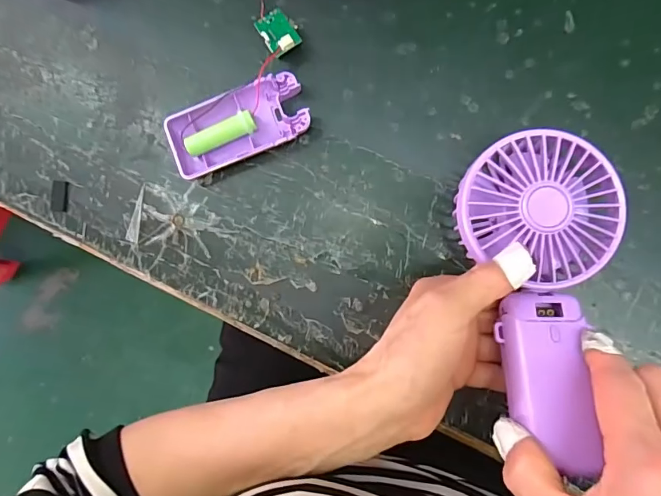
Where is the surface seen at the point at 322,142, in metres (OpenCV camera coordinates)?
(-0.005, -0.071, 0.300)

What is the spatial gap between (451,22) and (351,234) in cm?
15.3

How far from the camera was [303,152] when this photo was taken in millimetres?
301

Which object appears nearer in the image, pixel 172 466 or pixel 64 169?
pixel 172 466

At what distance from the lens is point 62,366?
1.10 metres

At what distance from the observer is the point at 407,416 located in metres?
0.21

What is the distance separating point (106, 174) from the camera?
0.32 metres

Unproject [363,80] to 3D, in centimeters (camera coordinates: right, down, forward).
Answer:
(2.2, -11.2, 29.7)

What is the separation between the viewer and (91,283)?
1.11 metres

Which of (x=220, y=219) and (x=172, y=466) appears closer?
(x=172, y=466)

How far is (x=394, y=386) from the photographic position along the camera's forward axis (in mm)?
209

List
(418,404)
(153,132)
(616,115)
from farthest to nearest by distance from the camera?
(153,132) → (616,115) → (418,404)

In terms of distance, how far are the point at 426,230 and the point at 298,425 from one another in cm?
14.4

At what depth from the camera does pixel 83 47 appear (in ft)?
1.05

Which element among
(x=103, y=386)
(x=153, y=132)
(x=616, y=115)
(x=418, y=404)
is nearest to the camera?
(x=418, y=404)

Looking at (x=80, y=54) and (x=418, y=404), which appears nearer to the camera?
(x=418, y=404)

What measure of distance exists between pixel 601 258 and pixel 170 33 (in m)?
0.31

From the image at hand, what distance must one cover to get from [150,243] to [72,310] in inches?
37.41

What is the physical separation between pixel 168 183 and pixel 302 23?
14.2cm

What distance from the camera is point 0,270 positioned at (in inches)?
42.73

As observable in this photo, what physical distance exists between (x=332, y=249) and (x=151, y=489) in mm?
175

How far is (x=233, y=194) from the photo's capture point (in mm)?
307

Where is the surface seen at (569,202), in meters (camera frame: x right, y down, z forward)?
(0.127, -0.025, 0.238)
